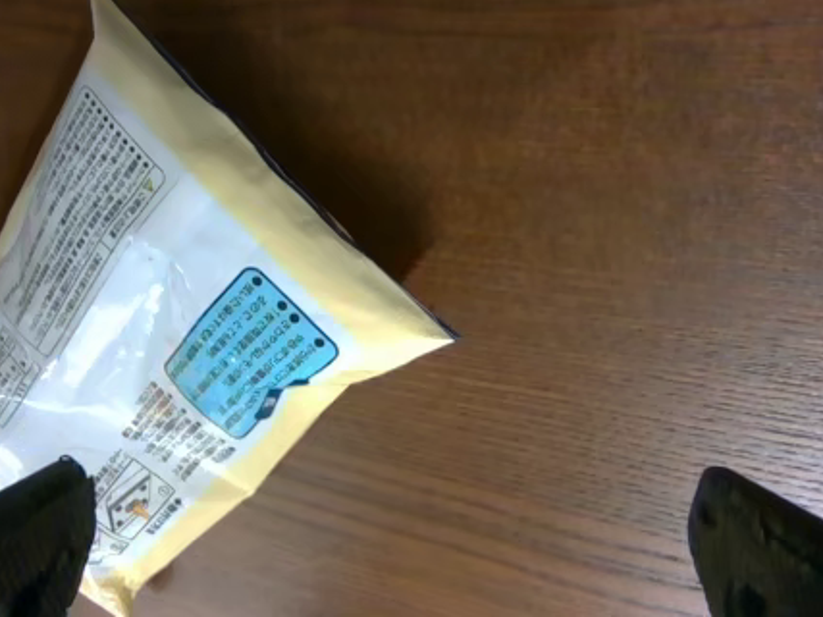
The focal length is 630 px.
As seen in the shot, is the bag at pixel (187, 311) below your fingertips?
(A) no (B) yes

(A)

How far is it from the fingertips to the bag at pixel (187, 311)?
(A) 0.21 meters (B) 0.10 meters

(B)

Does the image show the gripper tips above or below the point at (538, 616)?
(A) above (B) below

(A)

